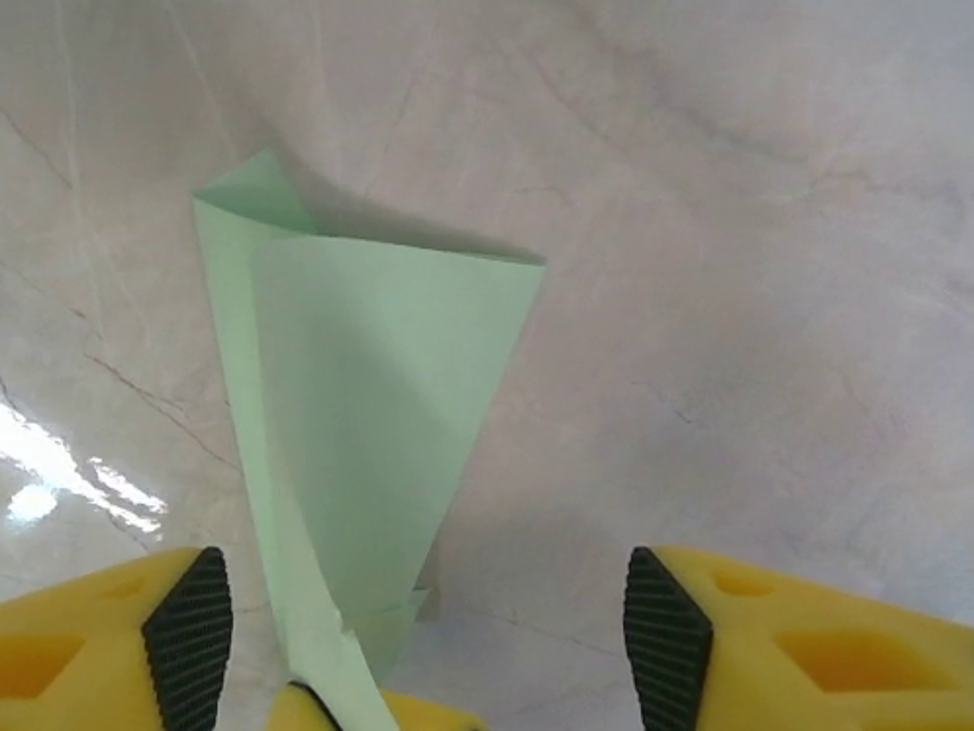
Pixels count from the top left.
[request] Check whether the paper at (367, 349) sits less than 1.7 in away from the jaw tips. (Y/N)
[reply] N.
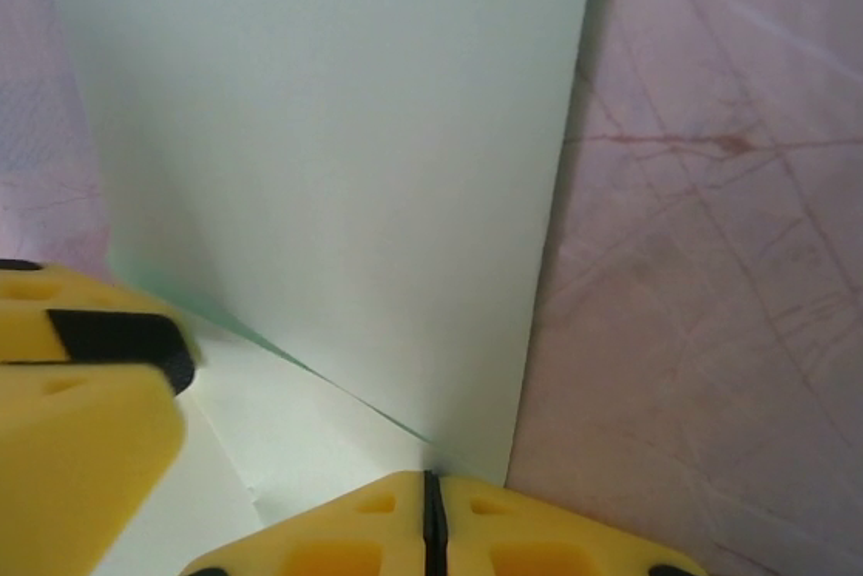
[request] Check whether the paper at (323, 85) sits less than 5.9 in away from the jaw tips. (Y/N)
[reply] Y.
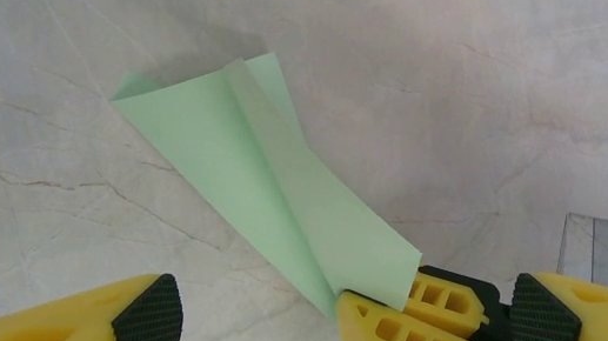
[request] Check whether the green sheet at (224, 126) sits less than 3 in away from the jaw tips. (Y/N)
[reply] N.
